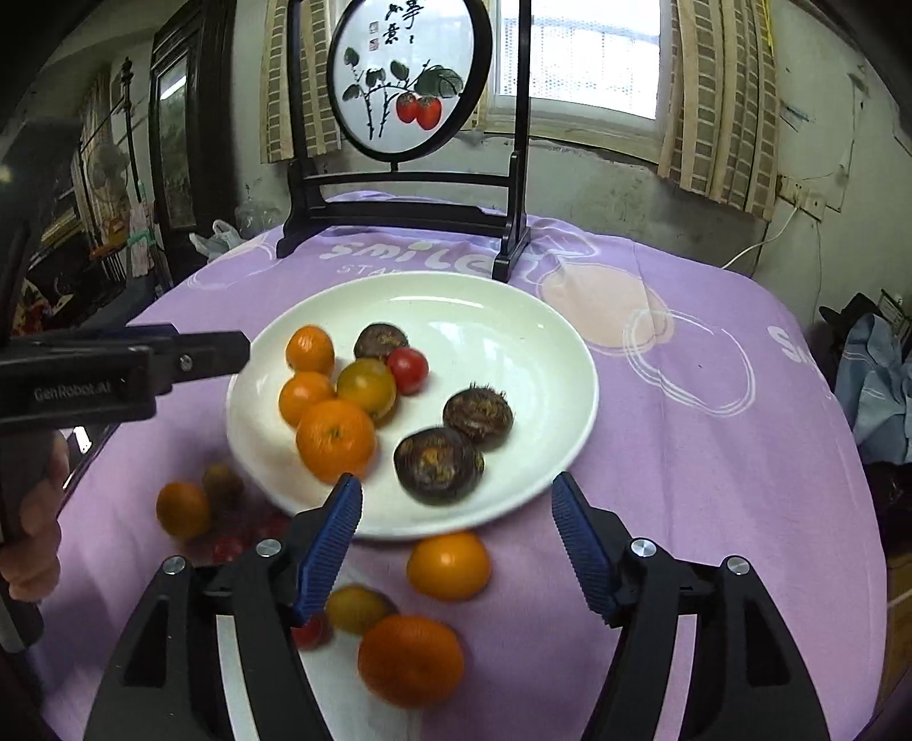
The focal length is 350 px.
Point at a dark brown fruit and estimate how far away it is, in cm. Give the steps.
Pixel: (438, 467)
Opposite edges: (410, 435), (465, 495)
Apparent size = sqrt((465 - 410)^2 + (495 - 435)^2) = 81 px
Actual size: about 4.3 cm
Depth = focal length * actual size / apparent size = 350 * 4.3 / 81 = 18.6 cm
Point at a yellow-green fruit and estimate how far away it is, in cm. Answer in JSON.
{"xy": [356, 608], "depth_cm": 12.8}
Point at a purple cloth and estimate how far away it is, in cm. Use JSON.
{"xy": [720, 448], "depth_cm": 20.4}
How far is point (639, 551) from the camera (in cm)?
7.0
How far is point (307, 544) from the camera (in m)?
0.08
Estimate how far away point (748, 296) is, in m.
0.36
